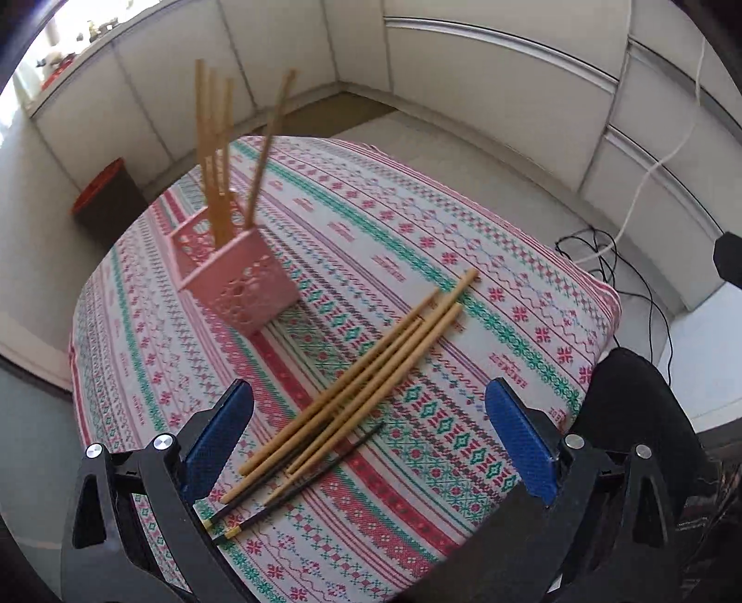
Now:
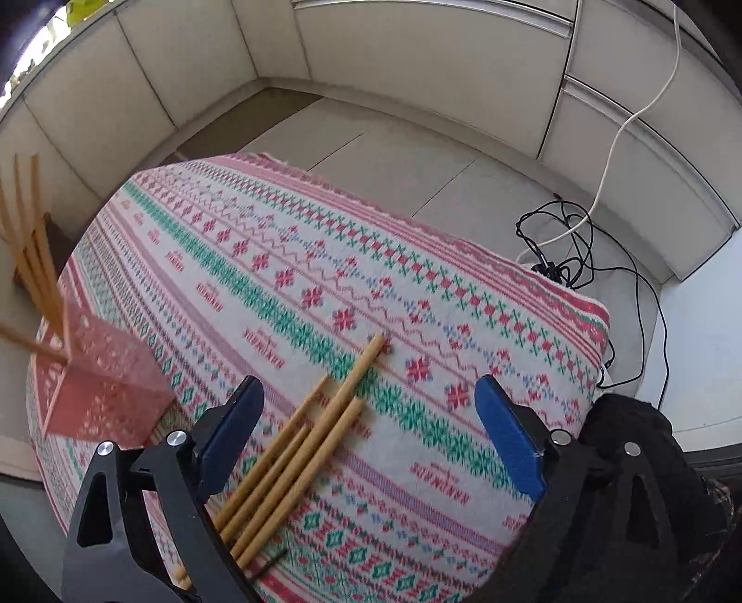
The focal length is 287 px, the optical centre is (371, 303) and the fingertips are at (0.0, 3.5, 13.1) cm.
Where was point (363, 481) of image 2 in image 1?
[456, 362]
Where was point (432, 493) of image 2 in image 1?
[503, 376]
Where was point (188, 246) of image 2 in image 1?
[318, 196]
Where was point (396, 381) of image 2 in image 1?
[482, 298]
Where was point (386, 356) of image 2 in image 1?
[476, 283]
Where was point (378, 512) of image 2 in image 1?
[464, 388]
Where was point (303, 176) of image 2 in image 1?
[412, 168]
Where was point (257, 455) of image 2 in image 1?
[375, 340]
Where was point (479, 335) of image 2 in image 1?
[533, 280]
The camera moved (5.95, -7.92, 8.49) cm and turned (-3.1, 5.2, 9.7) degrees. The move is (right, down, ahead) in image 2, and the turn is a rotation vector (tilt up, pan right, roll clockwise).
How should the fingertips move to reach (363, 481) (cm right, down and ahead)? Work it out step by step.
Same point in image 1: (456, 362)
Lens distortion: too large to triangulate
Estimated depth: about 14.5 cm
Right of the camera: about -0.4 cm
Down from the camera: about 10.4 cm
Offset = (right, down, depth) - fingertips = (-0.4, 10.4, 14.5) - (0.0, 3.5, 13.1) = (-0.4, 6.9, 1.4) cm
If I closed now, would that point be between the fingertips? no
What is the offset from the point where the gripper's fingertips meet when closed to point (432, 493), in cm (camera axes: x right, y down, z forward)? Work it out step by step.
Same point in image 1: (503, 376)
Lens distortion: too large to triangulate
Estimated depth: about 13.7 cm
Right of the camera: about 3.6 cm
Down from the camera: about 11.0 cm
Offset = (right, down, depth) - fingertips = (3.6, 11.0, 13.7) - (0.0, 3.5, 13.1) = (3.6, 7.5, 0.6) cm
If I closed now, would that point be between the fingertips? no
